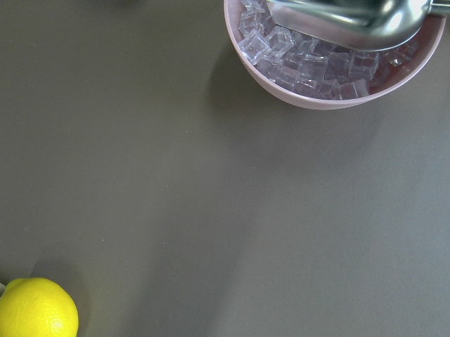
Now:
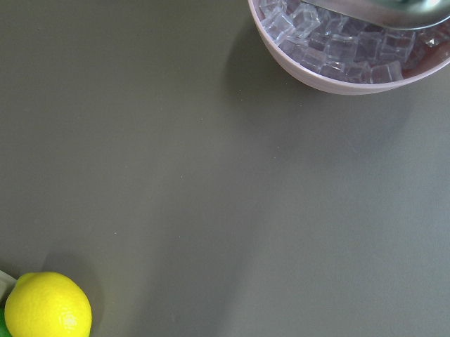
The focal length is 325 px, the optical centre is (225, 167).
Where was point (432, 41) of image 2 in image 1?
[395, 60]
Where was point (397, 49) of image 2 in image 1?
[363, 68]
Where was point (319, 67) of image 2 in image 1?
[293, 84]
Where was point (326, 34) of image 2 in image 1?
[300, 54]
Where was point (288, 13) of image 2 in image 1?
[265, 35]
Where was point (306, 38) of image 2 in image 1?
[282, 58]
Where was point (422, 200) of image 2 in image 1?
[392, 207]
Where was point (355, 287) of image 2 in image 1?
[330, 290]
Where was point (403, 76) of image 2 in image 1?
[369, 93]
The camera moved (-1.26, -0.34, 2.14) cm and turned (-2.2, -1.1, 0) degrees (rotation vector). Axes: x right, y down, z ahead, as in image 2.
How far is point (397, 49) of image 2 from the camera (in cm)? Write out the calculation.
Same point in image 1: (363, 68)
Lens distortion: small
Without the rotation = (363, 68) rotated by (2.2, 1.1, 0) degrees = (372, 53)
Disparity in x = 372 - 397 = -25 px
Pixels from centre = 372 - 225 = 147 px
Depth = (focal length * move right - pixels from centre * move ahead) / disparity = (325 * (-1.26) - 147 * 2.14) / (-25) = (-409.5 - 314.58) / (-25) = -724.08 / (-25) = 29.0 cm
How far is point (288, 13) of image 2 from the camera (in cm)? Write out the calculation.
Same point in image 1: (265, 35)
Lens distortion: small
Without the rotation = (265, 35) rotated by (2.2, 1.1, 0) degrees = (272, 20)
Disparity in x = 272 - 288 = -16 px
Pixels from centre = 272 - 225 = 47 px
Depth = (focal length * move right - pixels from centre * move ahead) / disparity = (325 * (-1.26) - 47 * 2.14) / (-16) = (-409.5 - 100.58) / (-16) = -510.08 / (-16) = 31.9 cm
